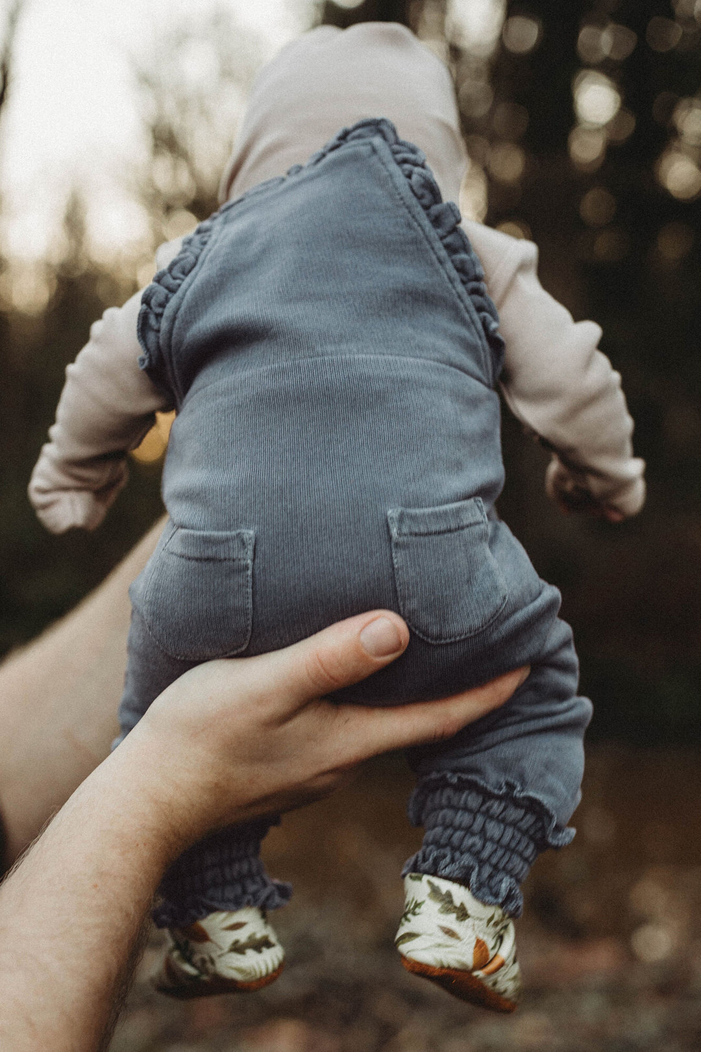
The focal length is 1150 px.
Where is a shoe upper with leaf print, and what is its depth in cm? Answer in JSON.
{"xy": [459, 943], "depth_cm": 58.4}
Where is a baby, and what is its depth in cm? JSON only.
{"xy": [353, 487], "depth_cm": 56.7}
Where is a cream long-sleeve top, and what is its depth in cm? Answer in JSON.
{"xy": [268, 149], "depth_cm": 68.9}
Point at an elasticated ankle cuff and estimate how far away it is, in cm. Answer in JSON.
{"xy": [480, 838], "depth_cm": 60.3}
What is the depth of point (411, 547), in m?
0.565
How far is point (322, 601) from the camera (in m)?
0.570
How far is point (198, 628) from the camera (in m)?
0.581
